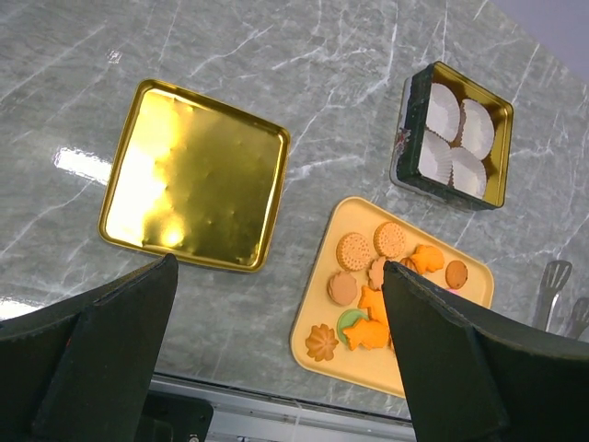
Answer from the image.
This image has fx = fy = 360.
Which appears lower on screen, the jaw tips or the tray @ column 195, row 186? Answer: the jaw tips
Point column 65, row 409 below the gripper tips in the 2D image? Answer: yes
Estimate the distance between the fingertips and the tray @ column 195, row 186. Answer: 267 mm
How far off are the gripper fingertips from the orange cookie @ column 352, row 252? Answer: 314 mm
